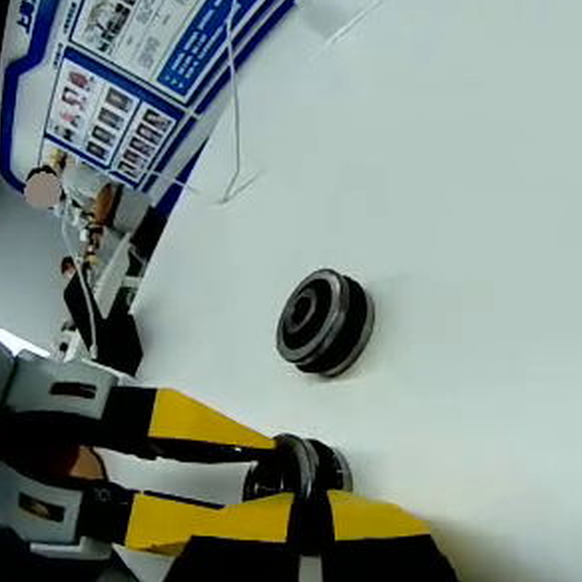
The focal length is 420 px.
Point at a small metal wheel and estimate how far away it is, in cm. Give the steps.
Pixel: (327, 315)
Edge pixels: (303, 369), (349, 278)
Span in the image = √((349 - 303)² + (369 - 278)²) = 102 px
Real span ≈ 4.0 cm
Depth = focal length · real span / span in the image = 420 · 4.0 / 102 = 16.5 cm
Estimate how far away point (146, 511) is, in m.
0.120
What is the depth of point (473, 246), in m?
0.140
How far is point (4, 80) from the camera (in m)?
2.502
